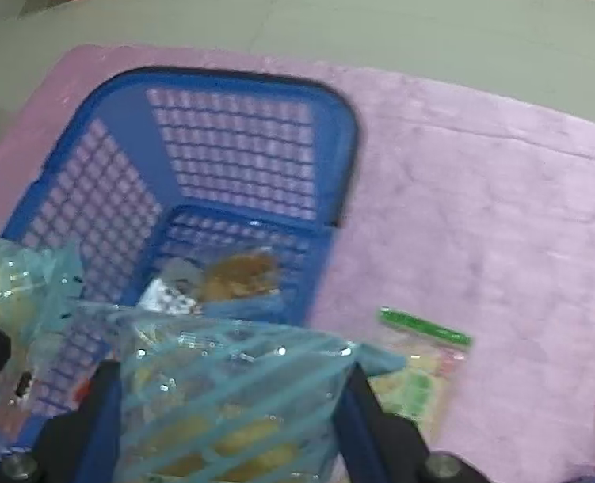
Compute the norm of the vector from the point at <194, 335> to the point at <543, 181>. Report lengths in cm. I'd say 35.9 cm.
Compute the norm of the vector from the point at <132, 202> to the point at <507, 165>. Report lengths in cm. I'd say 30.7 cm.
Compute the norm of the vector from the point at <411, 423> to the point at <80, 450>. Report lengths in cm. I'd say 6.5 cm.
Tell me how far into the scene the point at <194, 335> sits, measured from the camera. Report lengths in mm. It's roughly 110 mm from the lens.
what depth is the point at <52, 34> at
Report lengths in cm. Estimated at 130.6 cm.
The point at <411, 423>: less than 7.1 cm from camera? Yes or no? no
